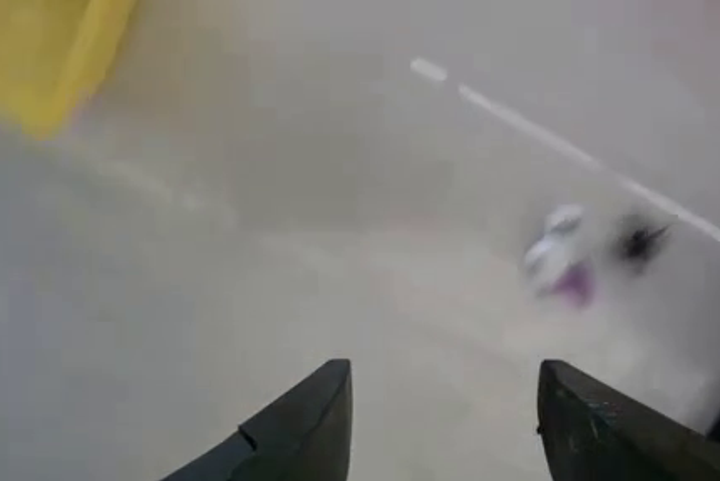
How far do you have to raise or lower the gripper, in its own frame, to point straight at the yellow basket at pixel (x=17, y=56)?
Go 7.0cm up.

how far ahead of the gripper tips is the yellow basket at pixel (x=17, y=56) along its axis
Around 12.1cm to go.

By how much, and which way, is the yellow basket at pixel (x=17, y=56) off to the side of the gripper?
Something like 15.4cm left.

